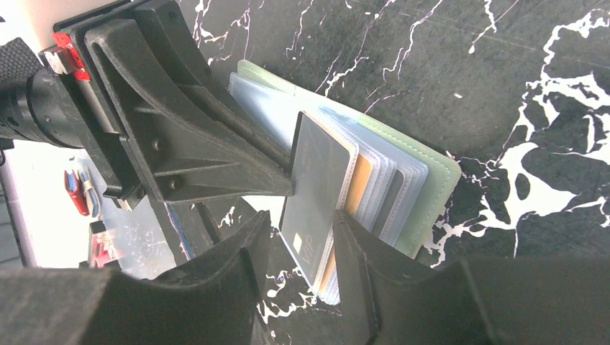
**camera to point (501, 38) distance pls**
113 millimetres

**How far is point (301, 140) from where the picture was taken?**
173 millimetres

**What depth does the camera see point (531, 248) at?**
119 millimetres

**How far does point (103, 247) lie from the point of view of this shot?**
808 millimetres

